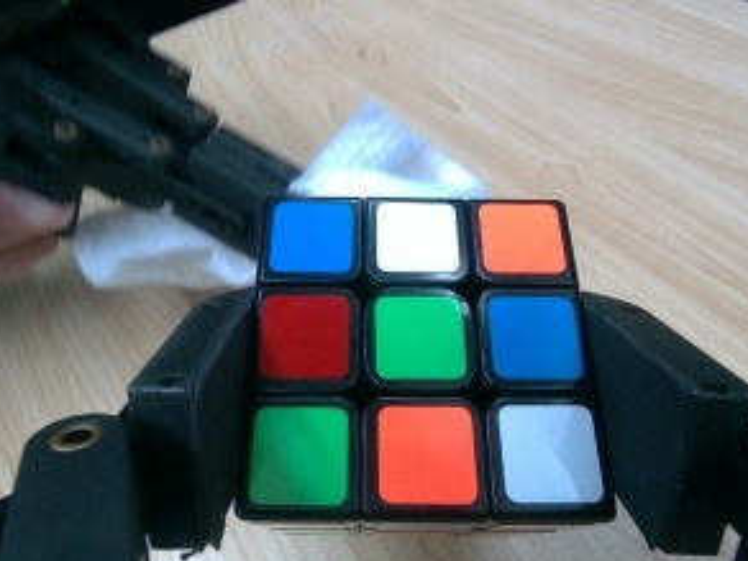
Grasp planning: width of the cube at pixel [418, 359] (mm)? 48 millimetres
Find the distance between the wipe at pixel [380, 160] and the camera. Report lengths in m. 0.150 metres
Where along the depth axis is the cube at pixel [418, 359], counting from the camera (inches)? 3.2 inches
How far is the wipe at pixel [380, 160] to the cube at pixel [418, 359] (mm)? 84 millimetres
